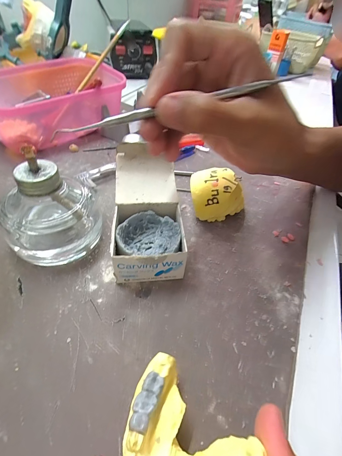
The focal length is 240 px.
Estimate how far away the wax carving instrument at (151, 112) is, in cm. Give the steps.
Edge pixels: (52, 135), (311, 74)
Physical size: about 16.0 cm
Size in the image = sqrt((311 - 52)^2 + (135 - 74)^2) = 266 px
Distance = focal length * physical size / size in the image = 240 * 16.0 / 266 = 14.4 cm
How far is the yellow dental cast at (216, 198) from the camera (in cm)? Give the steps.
Edge pixels: (216, 167), (216, 221)
Physical size: about 5.5 cm
Size in the image = 221 - 167 = 54 px
Distance = focal length * physical size / size in the image = 240 * 5.5 / 54 = 24.4 cm
